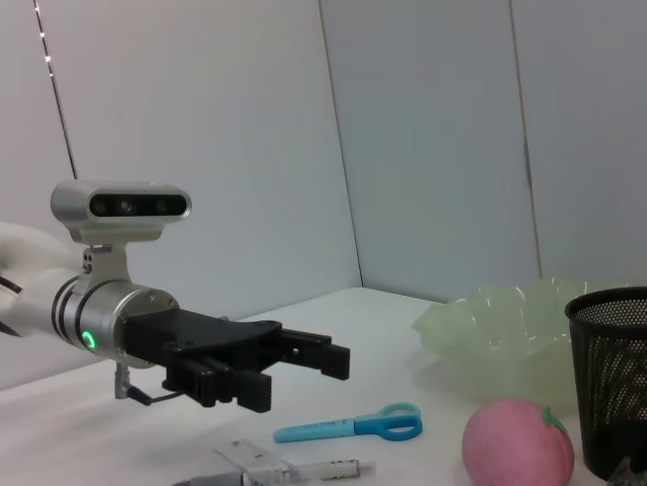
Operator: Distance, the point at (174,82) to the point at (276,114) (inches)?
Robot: 6.2 inches
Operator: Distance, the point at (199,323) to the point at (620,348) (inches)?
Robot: 10.2 inches
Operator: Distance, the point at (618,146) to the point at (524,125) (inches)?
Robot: 4.4 inches
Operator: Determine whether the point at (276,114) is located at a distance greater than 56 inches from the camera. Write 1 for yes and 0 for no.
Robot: 0
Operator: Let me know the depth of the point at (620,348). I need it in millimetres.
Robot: 353 millimetres
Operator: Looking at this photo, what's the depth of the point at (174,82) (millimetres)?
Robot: 855 millimetres
